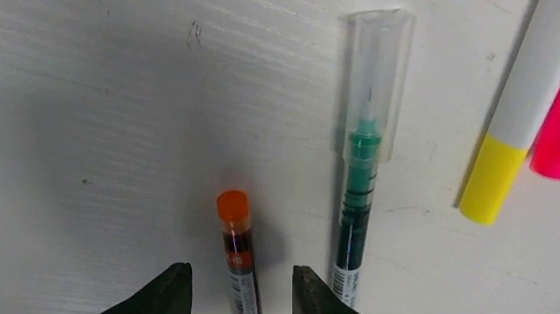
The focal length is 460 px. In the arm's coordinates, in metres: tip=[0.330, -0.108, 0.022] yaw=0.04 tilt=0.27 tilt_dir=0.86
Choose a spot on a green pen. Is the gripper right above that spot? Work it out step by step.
Green pen: at (380, 50)
Where the gripper would land: (239, 270)
Offset right in the picture ≈ 0.039 m
Offset up in the picture ≈ 0.068 m
Picture right, in the arm's axes = (cos(yaw), sin(yaw)) = (cos(0.04), sin(0.04)) = (0.999, 0.040)
Picture up, in the arm's axes = (-sin(yaw), cos(yaw)) = (-0.040, 0.999)
Move = offset right × picture right + offset up × picture up = 0.039 × (0.999, 0.040) + 0.068 × (-0.040, 0.999) = (0.036, 0.069) m
Target = tip + move = (0.330, -0.108) + (0.036, 0.069) = (0.366, -0.039) m
Length of the move = √(0.036² + 0.069²) = 0.078 m
Lined up (within 0.02 m)? 0.078 ≥ 0.02, so no
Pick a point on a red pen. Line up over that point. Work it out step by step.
Red pen: at (233, 206)
Where the gripper would land: (239, 270)
Offset right in the picture ≈ 0.000 m
Offset up in the picture ≈ 0.024 m
Picture right, in the arm's axes = (cos(yaw), sin(yaw)) = (cos(0.04), sin(0.04)) = (0.999, 0.040)
Picture up, in the arm's axes = (-sin(yaw), cos(yaw)) = (-0.040, 0.999)
Move = offset right × picture right + offset up × picture up = 0.000 × (0.999, 0.040) + 0.024 × (-0.040, 0.999) = (-0.001, 0.024) m
Target = tip + move = (0.330, -0.108) + (-0.001, 0.024) = (0.329, -0.084) m
Length of the move = √((-0.001)² + 0.024²) = 0.024 m
Lined up to begin with (within 0.02 m)? 0.024 ≥ 0.02, so no
